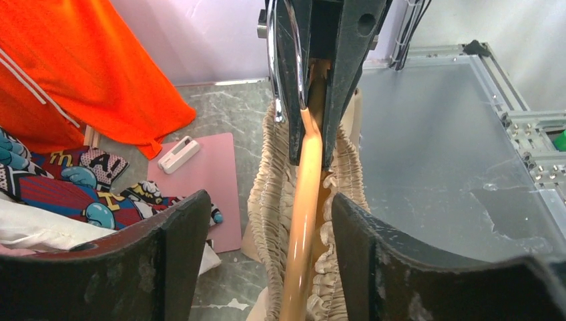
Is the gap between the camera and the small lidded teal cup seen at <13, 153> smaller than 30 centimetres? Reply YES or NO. not in view
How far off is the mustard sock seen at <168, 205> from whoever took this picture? not visible
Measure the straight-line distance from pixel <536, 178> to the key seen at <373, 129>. not visible
